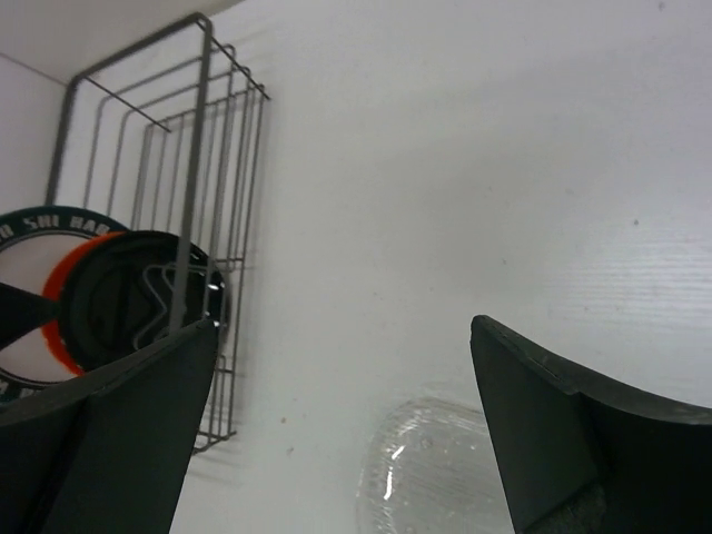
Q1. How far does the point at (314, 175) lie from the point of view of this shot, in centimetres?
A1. about 43.3 cm

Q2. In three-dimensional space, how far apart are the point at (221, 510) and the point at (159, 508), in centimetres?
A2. about 37.2 cm

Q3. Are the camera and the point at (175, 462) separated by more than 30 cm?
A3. nope

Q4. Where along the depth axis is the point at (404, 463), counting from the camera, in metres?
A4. about 0.336 m

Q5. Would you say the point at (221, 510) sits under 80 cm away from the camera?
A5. yep

